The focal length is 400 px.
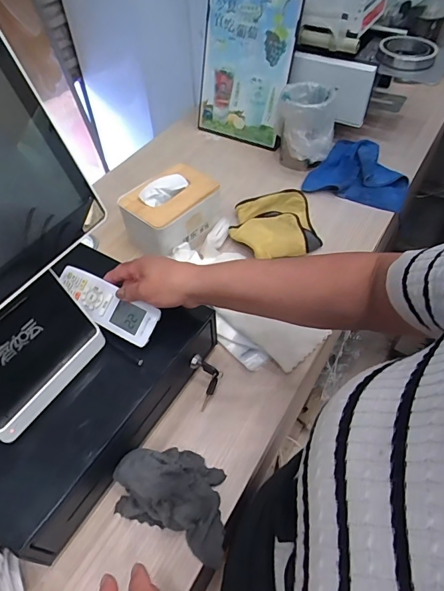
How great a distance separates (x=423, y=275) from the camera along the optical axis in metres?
0.345

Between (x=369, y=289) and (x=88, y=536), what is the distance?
42.5cm

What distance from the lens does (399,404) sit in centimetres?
26.0

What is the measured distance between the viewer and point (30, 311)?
1.452 ft

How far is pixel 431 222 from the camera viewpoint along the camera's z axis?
1658 millimetres

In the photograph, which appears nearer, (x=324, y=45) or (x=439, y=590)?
(x=439, y=590)

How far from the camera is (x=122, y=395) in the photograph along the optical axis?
470mm

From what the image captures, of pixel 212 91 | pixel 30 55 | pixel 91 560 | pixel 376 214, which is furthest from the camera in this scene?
pixel 30 55

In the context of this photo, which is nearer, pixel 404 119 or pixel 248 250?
pixel 248 250

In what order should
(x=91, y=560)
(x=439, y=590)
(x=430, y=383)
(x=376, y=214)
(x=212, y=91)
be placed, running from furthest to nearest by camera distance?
(x=212, y=91) → (x=376, y=214) → (x=91, y=560) → (x=430, y=383) → (x=439, y=590)

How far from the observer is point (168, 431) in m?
0.538

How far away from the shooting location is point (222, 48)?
35.51 inches

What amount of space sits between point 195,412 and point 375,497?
13.67 inches

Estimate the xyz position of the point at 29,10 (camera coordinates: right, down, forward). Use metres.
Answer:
(-0.668, -0.989, 1.396)

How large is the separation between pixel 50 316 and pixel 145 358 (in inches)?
4.69

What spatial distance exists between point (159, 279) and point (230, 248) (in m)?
0.301

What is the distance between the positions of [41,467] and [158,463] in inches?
4.71

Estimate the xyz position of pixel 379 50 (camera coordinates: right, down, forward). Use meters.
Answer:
(0.323, -0.504, 0.827)

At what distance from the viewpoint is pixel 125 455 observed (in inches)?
19.05

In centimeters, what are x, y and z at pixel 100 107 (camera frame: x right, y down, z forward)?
(-63.8, -98.8, 211.5)

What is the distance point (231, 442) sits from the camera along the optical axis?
52.8 centimetres

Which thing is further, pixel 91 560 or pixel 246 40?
pixel 246 40

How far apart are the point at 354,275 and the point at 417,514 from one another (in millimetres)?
259
